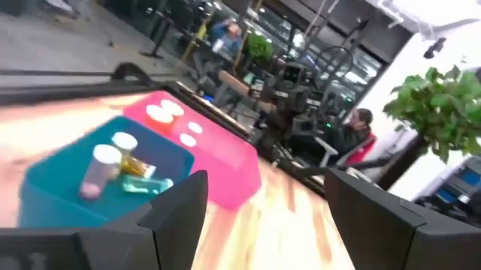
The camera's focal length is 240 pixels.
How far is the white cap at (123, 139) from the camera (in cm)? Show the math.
Real size ≈ 3.0 cm
Opposite edges: (114, 135), (136, 146)
Size in the image = √((136 − 114)² + (146 − 135)²) = 25 px
Depth = focal length × real size / size in the image = 240 × 3.0 / 25 = 28.8 cm
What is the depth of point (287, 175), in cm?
75.6
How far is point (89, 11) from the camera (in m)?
3.62
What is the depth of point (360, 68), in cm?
412.8
